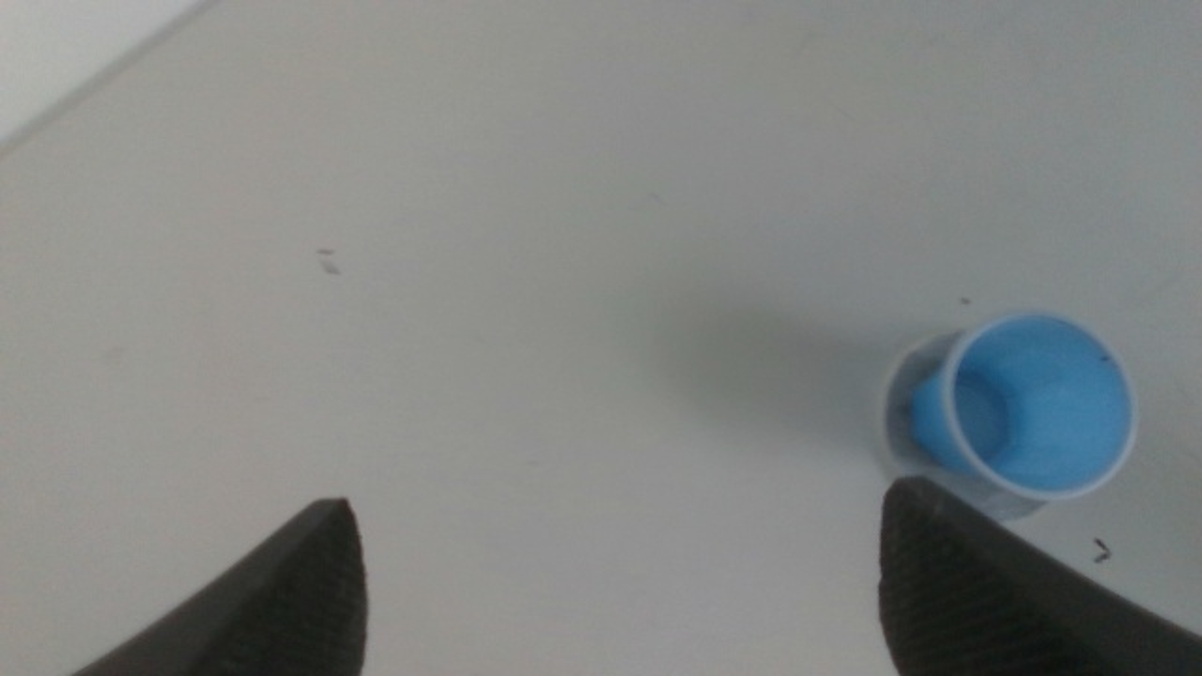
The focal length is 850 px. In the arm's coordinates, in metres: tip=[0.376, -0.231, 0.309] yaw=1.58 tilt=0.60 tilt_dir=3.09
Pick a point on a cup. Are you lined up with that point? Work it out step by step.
Cup: at (1024, 402)
Where the gripper would land if it went straight down: (595, 545)
Offset right in the image ≈ 0.198 m
Offset up in the image ≈ 0.059 m
Image right, in the arm's axes = (cos(yaw), sin(yaw)) = (cos(1.58), sin(1.58)) = (-0.009, 1.000)
Image up, in the arm's axes = (-sin(yaw), cos(yaw)) = (-1.000, -0.009)
Move = offset right · image right + offset up · image up = 0.198 · (-0.009, 1.000) + 0.059 · (-1.000, -0.009) = (-0.061, 0.197) m
Goal = tip + move = (0.376, -0.231) + (-0.061, 0.197) = (0.315, -0.034) m
Length of the move = √((-0.061)² + 0.197²) = 0.206 m
Lined up (within 0.02 m)? 0.206 ≥ 0.02, so no
